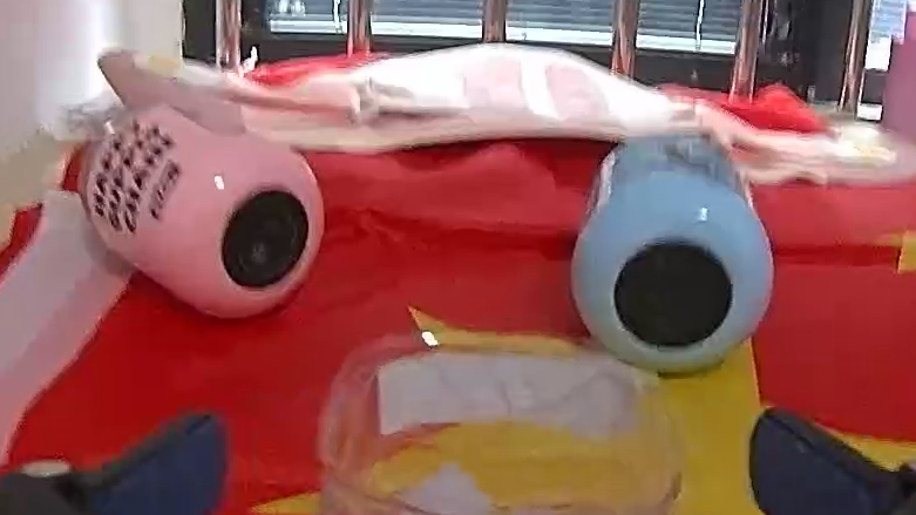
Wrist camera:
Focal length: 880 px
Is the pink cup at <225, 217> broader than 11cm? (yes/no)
No
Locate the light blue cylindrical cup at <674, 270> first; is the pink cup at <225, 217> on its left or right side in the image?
Left
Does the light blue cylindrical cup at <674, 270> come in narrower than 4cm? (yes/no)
No
